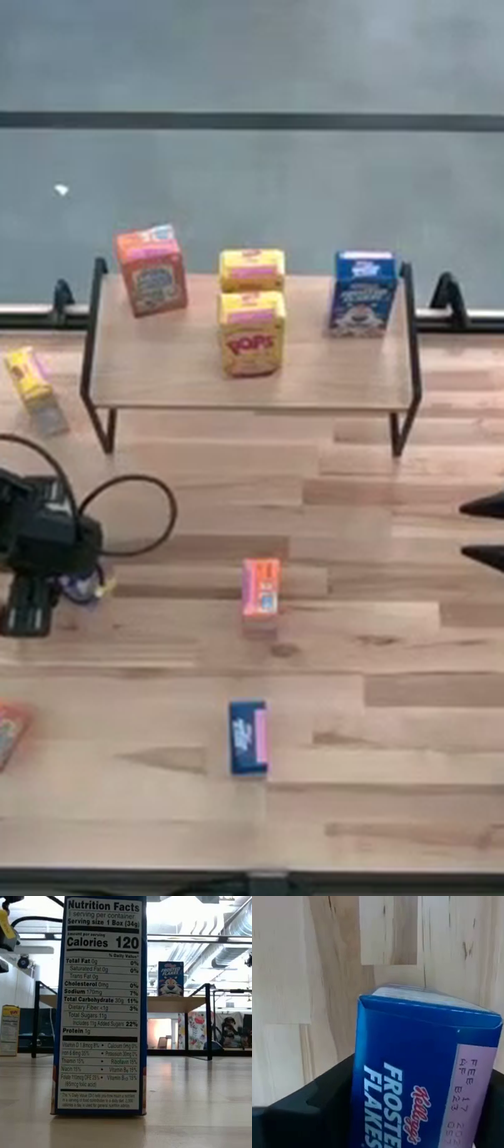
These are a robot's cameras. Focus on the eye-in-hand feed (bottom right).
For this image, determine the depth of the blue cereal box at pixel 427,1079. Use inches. About 2.5 in.
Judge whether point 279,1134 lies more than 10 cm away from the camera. No.
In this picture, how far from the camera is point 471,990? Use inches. About 7.0 in.
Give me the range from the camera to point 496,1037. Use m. About 0.062 m.
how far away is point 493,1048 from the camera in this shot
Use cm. About 6.3 cm.
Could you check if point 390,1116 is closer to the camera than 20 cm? Yes.
